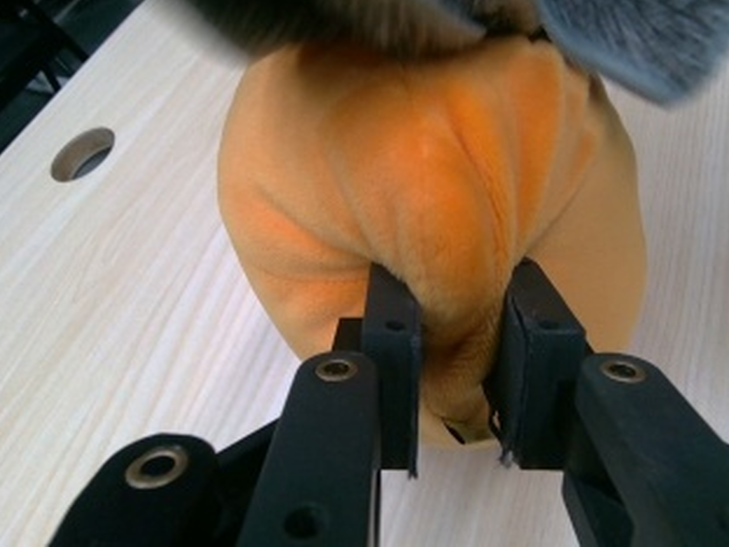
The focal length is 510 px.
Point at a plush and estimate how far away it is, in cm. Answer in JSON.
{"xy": [442, 167], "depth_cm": 7.6}
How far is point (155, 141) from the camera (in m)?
0.333
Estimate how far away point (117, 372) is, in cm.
24.1
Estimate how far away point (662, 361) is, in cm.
18.1
